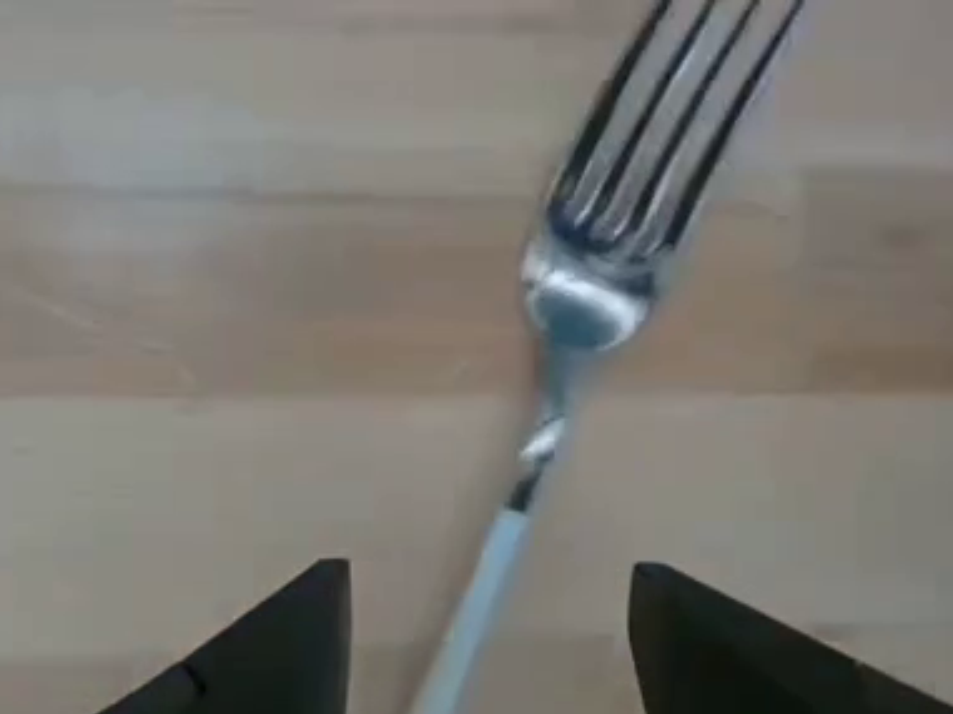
[INFO] the fork L/R: Right.
[INFO] end effector to the fork axial: 5.9 centimetres.
